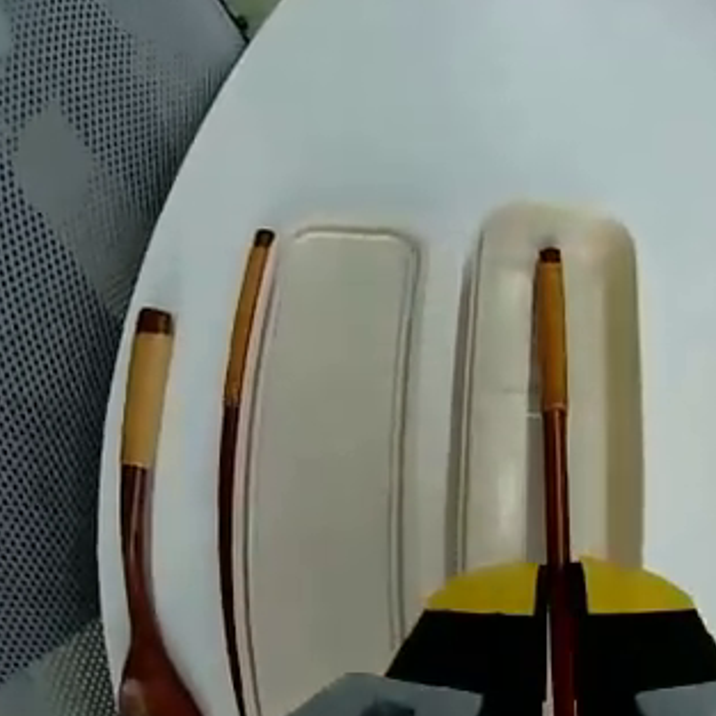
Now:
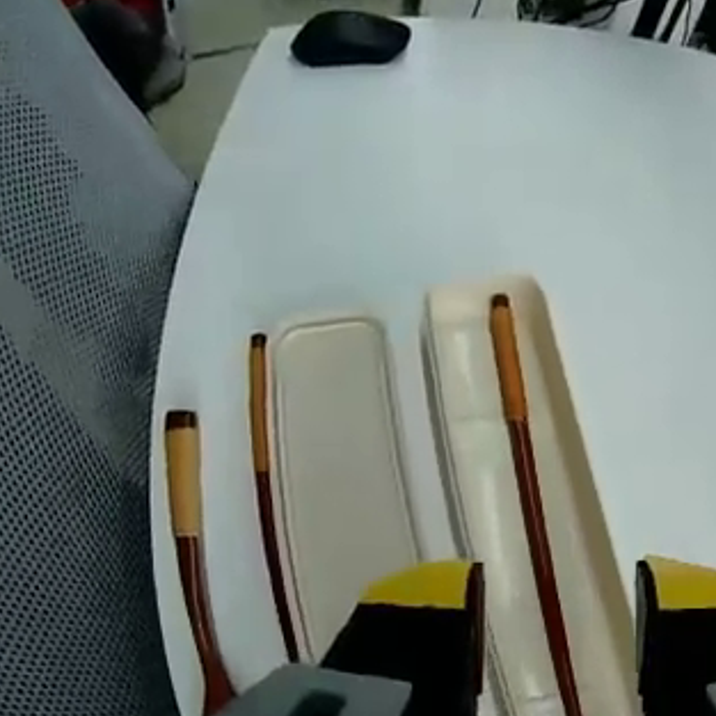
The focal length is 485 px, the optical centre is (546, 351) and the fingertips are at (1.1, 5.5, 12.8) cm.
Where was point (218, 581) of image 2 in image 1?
[162, 519]
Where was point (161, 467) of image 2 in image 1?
[123, 376]
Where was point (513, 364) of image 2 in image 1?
[558, 338]
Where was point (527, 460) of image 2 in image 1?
[559, 460]
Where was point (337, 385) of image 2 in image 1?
[347, 310]
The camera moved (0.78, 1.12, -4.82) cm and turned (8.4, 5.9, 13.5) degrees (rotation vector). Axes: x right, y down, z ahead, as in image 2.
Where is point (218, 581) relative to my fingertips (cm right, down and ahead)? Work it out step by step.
In image 1: (162, 519)
Lens distortion: too large to triangulate
Estimated depth ≈ 14.2 cm
Right of the camera ≈ -12.9 cm
Down from the camera ≈ 9.0 cm
Offset = (right, down, depth) - fingertips = (-12.9, 9.0, 14.2) - (1.1, 5.5, 12.8) = (-14.0, 3.5, 1.4) cm
Between the fingers? no
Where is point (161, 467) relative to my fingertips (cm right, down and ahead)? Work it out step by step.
In image 1: (123, 376)
Lens distortion: too large to triangulate
Estimated depth ≈ 15.6 cm
Right of the camera ≈ -16.7 cm
Down from the camera ≈ 5.0 cm
Offset = (right, down, depth) - fingertips = (-16.7, 5.0, 15.6) - (1.1, 5.5, 12.8) = (-17.8, -0.5, 2.8) cm
Between the fingers? no
